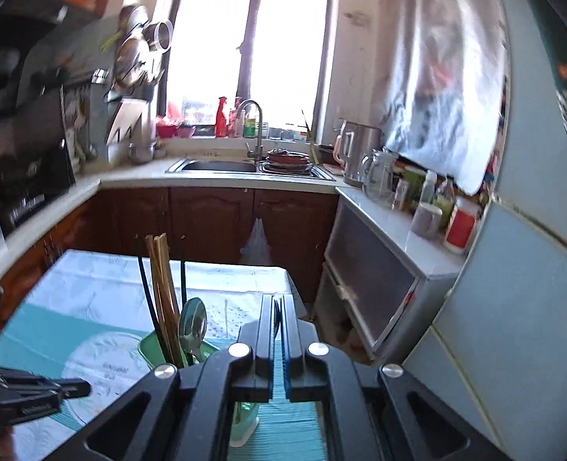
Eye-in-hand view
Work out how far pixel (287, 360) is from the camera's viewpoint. 3 inches
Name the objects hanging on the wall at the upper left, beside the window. Pots and pans
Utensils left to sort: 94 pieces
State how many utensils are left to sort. 94 pieces
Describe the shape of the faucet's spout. The spout is curved in an arch, like an upside-down U.
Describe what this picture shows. A dark gripper reaches toward a container of utensils on a covered table in a kitchen with a sink, brown cabinets and a bright window.
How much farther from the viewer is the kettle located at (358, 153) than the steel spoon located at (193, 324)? 30 inches
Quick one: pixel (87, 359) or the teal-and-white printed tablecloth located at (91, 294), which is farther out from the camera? the teal-and-white printed tablecloth located at (91, 294)
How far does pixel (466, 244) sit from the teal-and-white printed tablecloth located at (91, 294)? 35 inches
